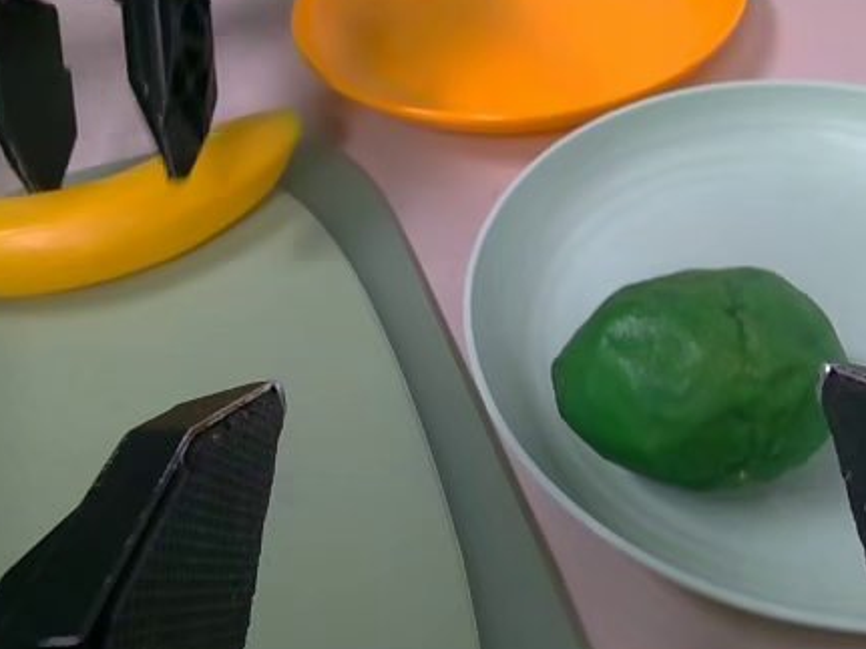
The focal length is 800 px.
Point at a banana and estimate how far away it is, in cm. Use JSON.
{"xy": [95, 232], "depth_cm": 25.2}
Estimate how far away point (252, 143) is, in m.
0.275
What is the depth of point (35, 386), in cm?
24.7
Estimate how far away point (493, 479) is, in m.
0.213
